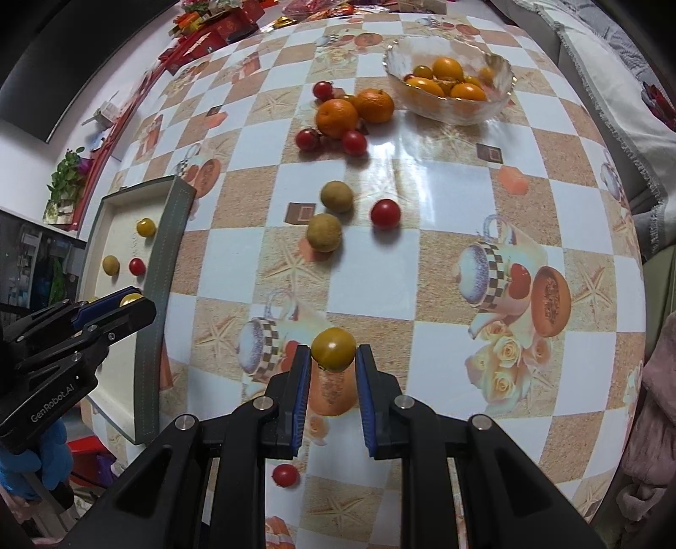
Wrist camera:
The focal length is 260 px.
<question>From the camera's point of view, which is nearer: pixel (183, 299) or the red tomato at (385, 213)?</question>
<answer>The red tomato at (385, 213).</answer>
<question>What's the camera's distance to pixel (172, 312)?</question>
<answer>~225 mm.</answer>
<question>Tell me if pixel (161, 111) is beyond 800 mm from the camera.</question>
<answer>No.</answer>
